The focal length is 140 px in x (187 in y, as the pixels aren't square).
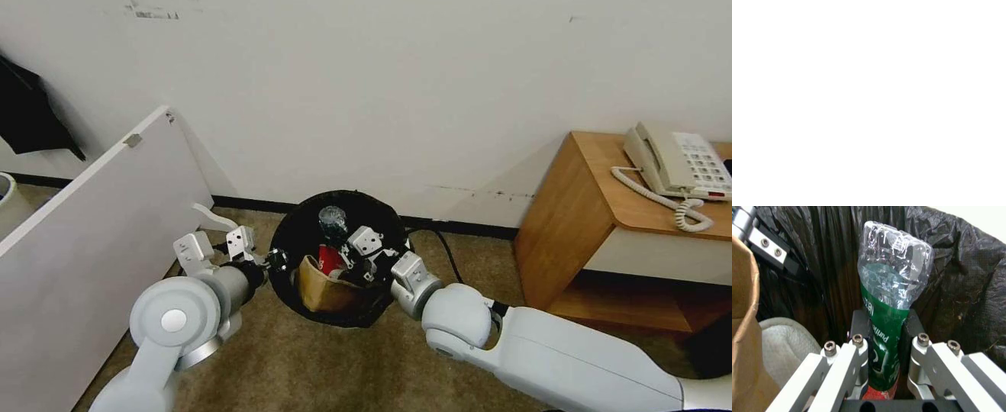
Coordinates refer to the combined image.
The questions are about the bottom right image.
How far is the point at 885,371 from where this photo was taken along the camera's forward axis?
0.11 m
